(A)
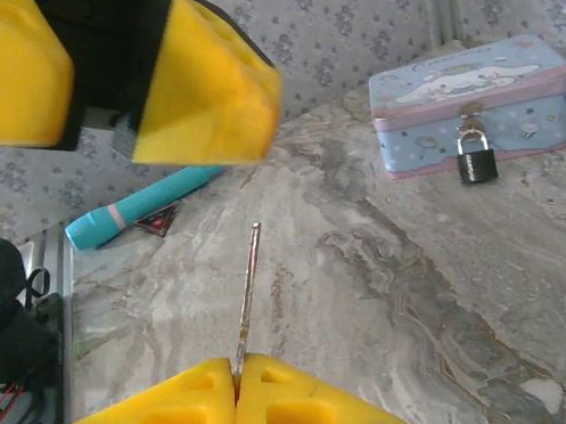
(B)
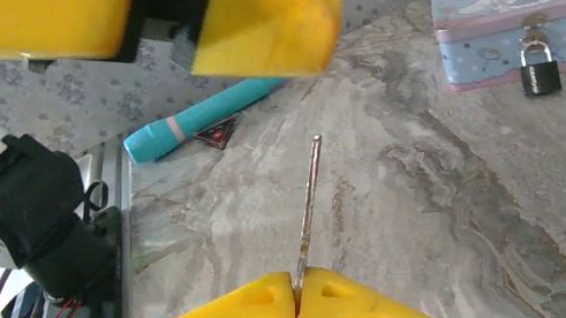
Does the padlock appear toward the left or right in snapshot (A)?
Right
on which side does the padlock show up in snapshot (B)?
Right
